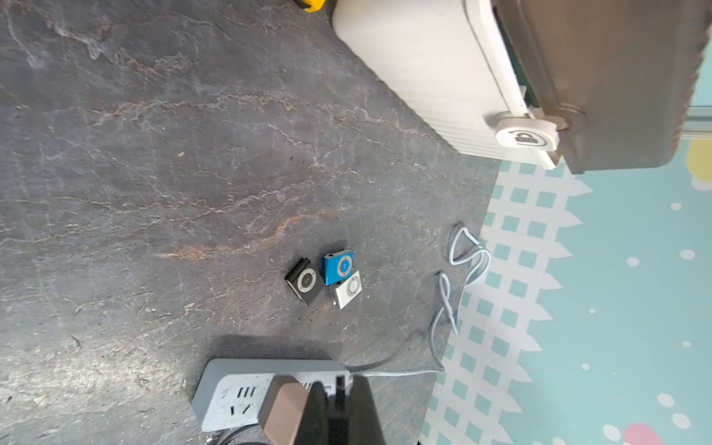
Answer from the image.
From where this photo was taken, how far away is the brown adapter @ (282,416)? around 23.7 cm
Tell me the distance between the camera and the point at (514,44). around 20.1 cm
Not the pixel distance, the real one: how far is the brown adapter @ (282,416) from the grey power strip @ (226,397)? around 4.7 cm
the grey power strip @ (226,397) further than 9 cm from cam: yep
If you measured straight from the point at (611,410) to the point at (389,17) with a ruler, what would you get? around 67.0 cm
